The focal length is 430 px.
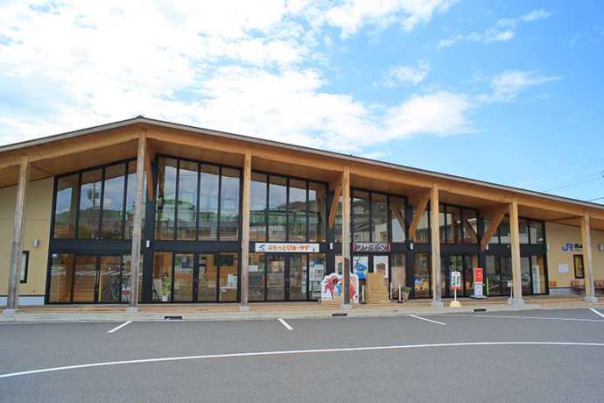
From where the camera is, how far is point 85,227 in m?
15.5

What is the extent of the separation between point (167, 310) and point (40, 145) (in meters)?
6.28

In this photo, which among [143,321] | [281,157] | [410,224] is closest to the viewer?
[143,321]

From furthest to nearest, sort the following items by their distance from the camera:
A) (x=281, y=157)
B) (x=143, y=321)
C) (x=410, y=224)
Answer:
(x=410, y=224)
(x=281, y=157)
(x=143, y=321)

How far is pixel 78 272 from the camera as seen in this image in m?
15.3

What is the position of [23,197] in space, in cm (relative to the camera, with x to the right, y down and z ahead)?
(-822, -12, 1277)

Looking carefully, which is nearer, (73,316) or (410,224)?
(73,316)

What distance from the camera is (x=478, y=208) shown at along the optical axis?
64.5 feet

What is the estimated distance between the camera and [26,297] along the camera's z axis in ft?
48.8

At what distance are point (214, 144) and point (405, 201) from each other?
28.5ft

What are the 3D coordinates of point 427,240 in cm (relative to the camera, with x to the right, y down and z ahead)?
(535, 166, 1845)

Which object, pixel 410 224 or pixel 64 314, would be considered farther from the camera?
pixel 410 224

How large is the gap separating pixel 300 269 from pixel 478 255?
8383 millimetres

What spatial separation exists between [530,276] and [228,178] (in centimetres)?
1464

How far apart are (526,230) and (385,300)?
28.4 feet

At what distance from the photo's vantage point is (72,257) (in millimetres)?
15312

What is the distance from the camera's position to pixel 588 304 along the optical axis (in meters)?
17.2

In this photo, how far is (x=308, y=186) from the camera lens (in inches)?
683

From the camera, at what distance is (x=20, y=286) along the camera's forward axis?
14.9 m

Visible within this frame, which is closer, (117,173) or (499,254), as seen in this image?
(117,173)

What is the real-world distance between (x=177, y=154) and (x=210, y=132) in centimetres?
287

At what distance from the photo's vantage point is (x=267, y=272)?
16.2 m

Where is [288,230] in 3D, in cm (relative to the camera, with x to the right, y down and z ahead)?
(-52, 113, 1664)
